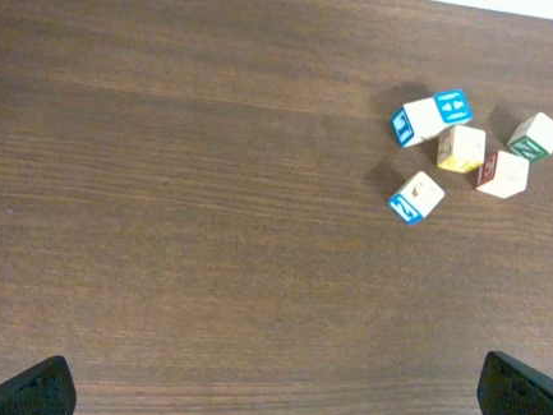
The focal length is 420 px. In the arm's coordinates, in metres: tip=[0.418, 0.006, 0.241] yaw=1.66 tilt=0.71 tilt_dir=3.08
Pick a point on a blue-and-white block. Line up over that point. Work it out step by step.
Blue-and-white block: pixel (424, 116)
Spot straight below the gripper: (239, 345)
Gap right in the picture: about 0.158 m
Gap up in the picture: about 0.199 m
Picture right, in the arm's axes = (cos(yaw), sin(yaw)) = (cos(1.66), sin(1.66)) = (-0.089, 0.996)
Picture up, in the arm's axes = (-sin(yaw), cos(yaw)) = (-0.996, -0.089)
Move = gap right * picture right + gap up * picture up = 0.158 * (-0.089, 0.996) + 0.199 * (-0.996, -0.089) = (-0.212, 0.140) m
Goal = tip + move = (0.418, 0.006) + (-0.212, 0.140) = (0.206, 0.146) m
Length of the move = sqrt((-0.212)^2 + 0.140^2) = 0.254 m
Lined up before the move (within 0.02 m)? 0.254 >= 0.02, so no
